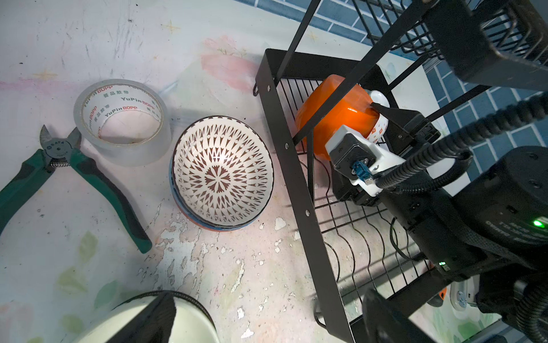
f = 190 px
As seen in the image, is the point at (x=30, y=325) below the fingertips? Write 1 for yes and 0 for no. 1
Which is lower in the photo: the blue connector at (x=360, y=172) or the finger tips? the finger tips
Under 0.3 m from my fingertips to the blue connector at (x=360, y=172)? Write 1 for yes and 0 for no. 1
